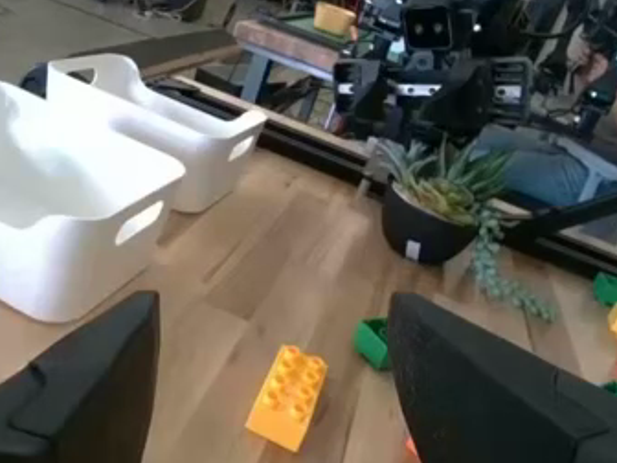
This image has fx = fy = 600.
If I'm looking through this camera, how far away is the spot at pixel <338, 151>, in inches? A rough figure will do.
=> roughly 32 inches
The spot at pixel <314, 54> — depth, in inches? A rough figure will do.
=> roughly 67 inches
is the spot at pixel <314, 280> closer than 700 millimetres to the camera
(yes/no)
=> yes
